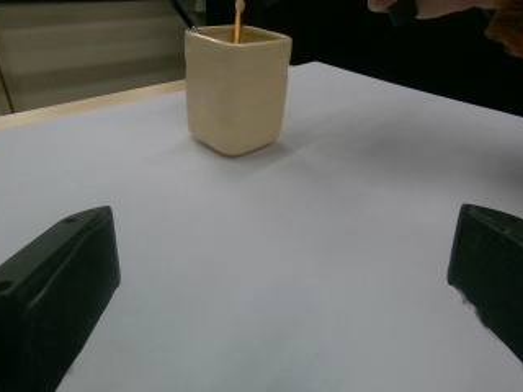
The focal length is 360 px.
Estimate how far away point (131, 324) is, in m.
0.193
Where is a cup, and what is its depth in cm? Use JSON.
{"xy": [236, 71], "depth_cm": 30.4}
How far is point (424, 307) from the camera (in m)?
0.216
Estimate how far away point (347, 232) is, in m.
0.273
